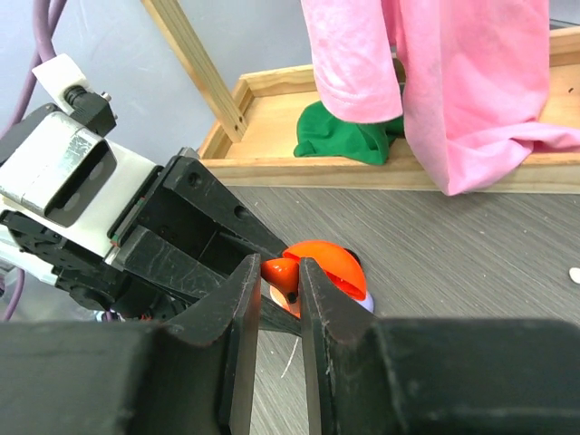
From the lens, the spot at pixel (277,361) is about 40.6 centimetres away.
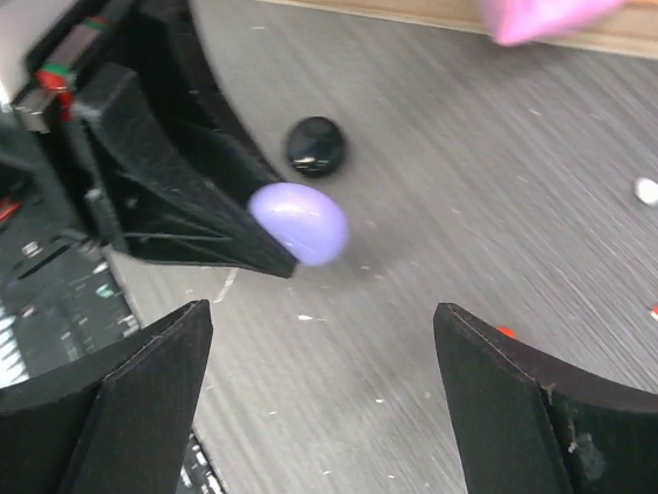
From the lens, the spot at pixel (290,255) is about 21.5 centimetres away.
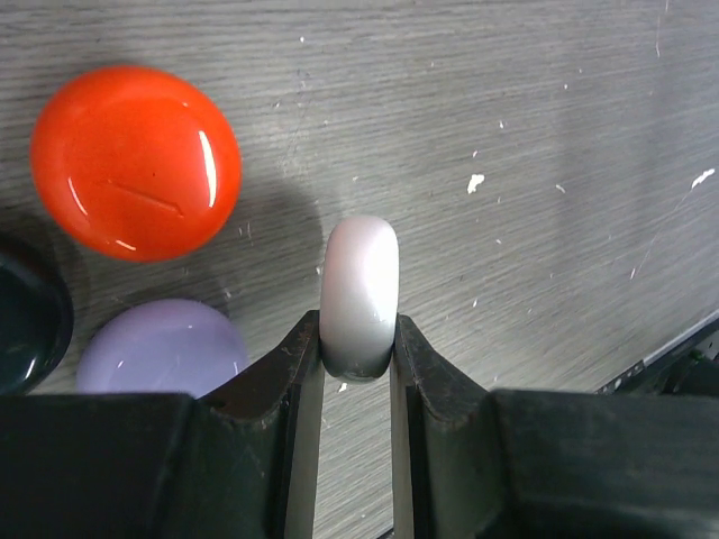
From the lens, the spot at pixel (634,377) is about 36.9 centimetres away.
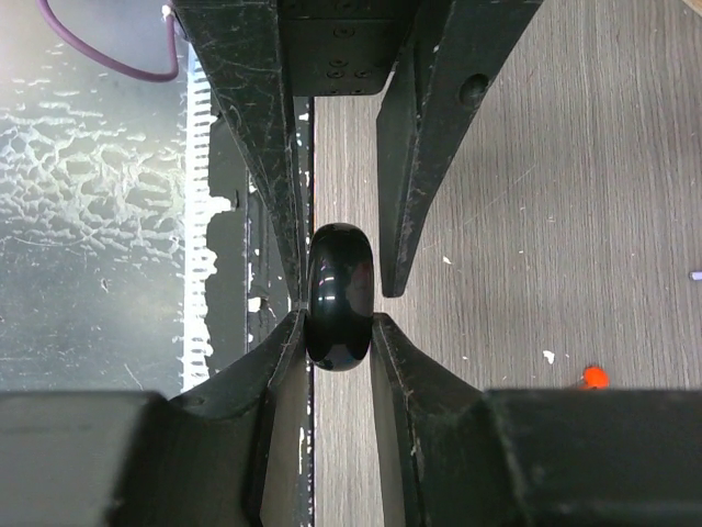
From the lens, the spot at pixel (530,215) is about 33.8 centimetres away.
